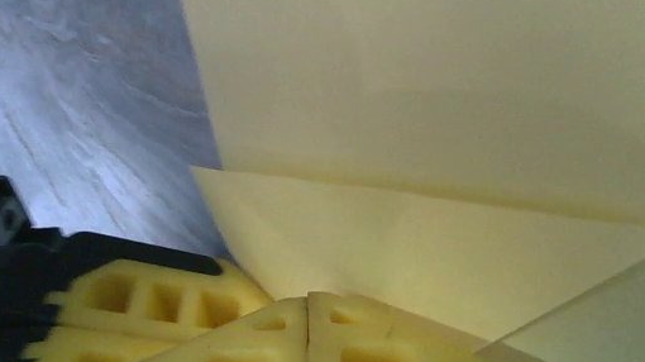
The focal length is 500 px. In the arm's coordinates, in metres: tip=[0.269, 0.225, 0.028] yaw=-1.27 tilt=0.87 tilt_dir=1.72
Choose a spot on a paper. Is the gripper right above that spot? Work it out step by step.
Paper: pixel (429, 20)
Where the gripper would land: (352, 294)
Gap right in the image ≈ 0.014 m
Gap up in the image ≈ 0.055 m
Image right, in the arm's axes = (cos(yaw), sin(yaw)) = (cos(-1.27), sin(-1.27)) = (0.296, -0.955)
Image up, in the arm's axes = (-sin(yaw), cos(yaw)) = (0.955, 0.296)
Move = gap right × image right + gap up × image up = 0.014 × (0.296, -0.955) + 0.055 × (0.955, 0.296) = (0.057, 0.003) m
Goal = tip + move = (0.269, 0.225) + (0.057, 0.003) = (0.326, 0.228) m
Distance to move = √(0.057² + 0.003²) = 0.057 m
Lined up (within 0.02 m)? 0.057 ≥ 0.02, so no
